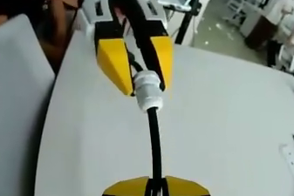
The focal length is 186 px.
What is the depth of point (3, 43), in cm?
23.0
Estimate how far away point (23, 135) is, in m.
0.258
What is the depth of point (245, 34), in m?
3.608
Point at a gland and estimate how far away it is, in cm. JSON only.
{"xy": [148, 90], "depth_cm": 12.1}
